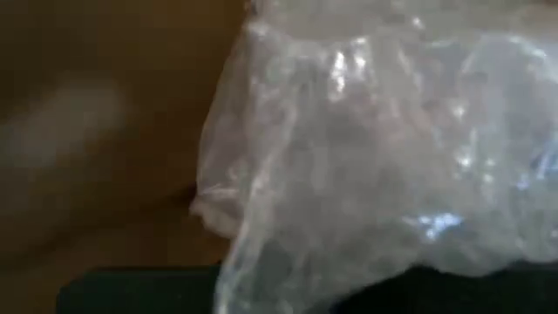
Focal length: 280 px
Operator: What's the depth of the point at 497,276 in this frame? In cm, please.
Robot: Its depth is about 3.5 centimeters.
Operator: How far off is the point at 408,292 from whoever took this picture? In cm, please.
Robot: Approximately 3.9 centimeters.
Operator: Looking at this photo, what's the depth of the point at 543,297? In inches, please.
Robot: That's 1.4 inches.
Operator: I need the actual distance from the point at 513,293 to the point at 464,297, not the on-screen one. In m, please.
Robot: I get 0.006 meters.
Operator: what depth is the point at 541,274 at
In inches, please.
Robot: About 1.4 inches from the camera.
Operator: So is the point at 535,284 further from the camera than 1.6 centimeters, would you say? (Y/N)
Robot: Y
